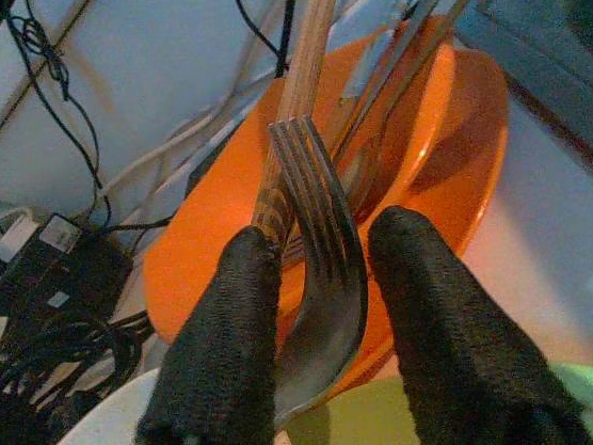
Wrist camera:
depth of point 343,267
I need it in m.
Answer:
It's about 0.104 m away.
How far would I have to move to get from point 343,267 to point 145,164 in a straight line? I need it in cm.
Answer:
Straight line: 39.1 cm.
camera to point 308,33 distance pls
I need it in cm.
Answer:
About 13.7 cm from the camera.
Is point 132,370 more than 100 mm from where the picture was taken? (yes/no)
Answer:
yes
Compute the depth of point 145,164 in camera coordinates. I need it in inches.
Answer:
Looks like 17.7 in.
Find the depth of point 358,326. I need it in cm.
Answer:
10.3 cm or so.
